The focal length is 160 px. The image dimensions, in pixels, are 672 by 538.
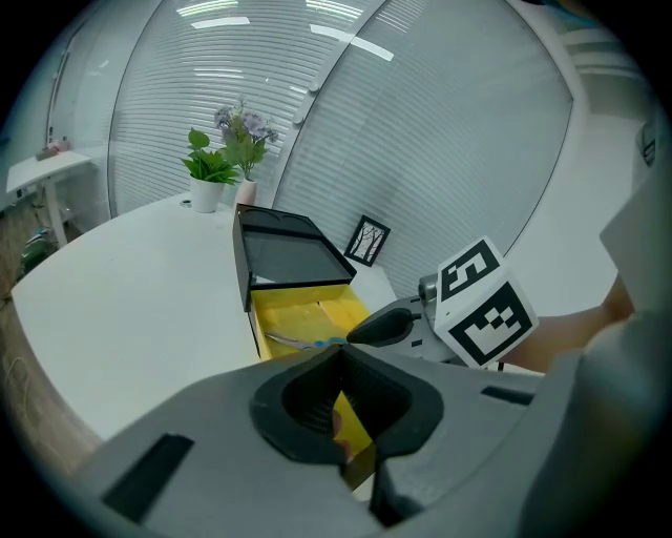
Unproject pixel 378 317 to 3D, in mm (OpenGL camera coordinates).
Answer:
(53, -66, -198)

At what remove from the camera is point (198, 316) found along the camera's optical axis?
17.4 centimetres

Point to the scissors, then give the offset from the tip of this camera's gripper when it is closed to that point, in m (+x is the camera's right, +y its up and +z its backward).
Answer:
(300, 345), offset (-0.061, -0.059, -0.103)

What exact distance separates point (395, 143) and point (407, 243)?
356mm

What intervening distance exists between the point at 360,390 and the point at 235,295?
0.795 ft

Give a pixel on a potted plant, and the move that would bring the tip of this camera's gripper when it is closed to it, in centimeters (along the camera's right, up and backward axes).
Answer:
(210, 173), offset (-35.9, 31.3, -22.1)

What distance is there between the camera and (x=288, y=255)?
0.925 feet

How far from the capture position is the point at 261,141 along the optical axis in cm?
31.2

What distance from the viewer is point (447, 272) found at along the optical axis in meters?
0.131

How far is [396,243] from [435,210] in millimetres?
192

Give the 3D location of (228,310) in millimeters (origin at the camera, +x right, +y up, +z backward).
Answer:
(-166, -65, -209)

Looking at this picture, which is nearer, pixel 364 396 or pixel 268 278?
pixel 364 396

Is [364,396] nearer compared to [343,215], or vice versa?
[364,396]

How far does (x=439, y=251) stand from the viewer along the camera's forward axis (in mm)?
601

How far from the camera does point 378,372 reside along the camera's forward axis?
0.065m

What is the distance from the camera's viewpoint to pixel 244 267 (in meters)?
0.208

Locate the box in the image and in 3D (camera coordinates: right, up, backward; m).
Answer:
[305,314], at (-0.057, -0.084, -0.271)

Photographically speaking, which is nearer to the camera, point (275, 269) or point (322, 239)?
point (275, 269)

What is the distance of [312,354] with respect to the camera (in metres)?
0.087

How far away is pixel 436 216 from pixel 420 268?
0.744 ft
